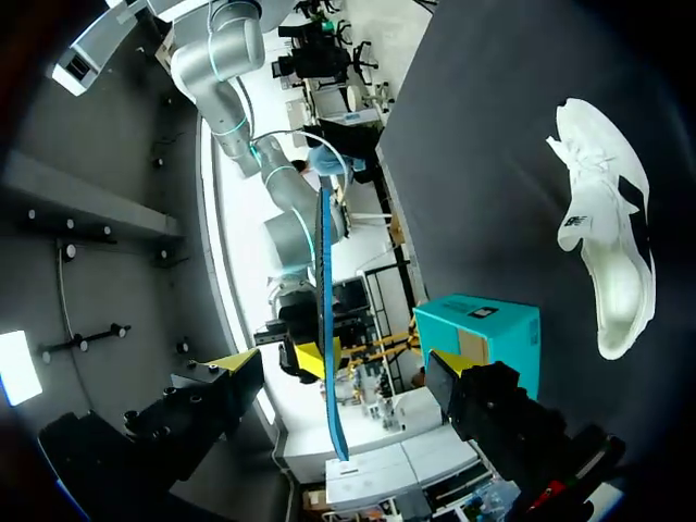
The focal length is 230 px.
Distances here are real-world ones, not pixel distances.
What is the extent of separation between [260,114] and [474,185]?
3.99 meters

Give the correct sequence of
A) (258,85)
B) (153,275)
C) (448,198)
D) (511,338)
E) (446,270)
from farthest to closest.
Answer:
(258,85) > (153,275) > (446,270) > (448,198) > (511,338)

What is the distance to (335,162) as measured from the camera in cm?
214.6

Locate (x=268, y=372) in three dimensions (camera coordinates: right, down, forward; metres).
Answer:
(-1.186, 1.615, 3.103)

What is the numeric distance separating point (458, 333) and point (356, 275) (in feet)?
7.63

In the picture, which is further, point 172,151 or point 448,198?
point 172,151

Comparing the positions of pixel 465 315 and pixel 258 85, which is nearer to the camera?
pixel 465 315

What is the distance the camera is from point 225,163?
304.2cm

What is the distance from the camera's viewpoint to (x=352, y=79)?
2.45m

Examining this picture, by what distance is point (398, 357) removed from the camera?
3005mm

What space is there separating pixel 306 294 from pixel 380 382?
292.2 centimetres

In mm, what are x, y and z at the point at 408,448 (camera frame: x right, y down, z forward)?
(823, 2399, 2244)

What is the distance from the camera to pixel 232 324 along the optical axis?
270.6 centimetres

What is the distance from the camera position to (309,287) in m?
0.36

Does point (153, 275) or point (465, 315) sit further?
point (153, 275)

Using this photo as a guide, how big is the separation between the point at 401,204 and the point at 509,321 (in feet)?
2.19

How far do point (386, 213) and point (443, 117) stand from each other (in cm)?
259.0

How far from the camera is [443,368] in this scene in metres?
0.08

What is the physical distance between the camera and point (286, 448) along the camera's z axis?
264.3 cm

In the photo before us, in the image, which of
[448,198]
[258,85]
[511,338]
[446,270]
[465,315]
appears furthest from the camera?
[258,85]

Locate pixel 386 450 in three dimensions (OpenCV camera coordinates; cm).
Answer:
(54.9, 248.4, 233.0)

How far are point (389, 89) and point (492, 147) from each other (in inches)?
90.68

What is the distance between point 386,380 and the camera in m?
2.76
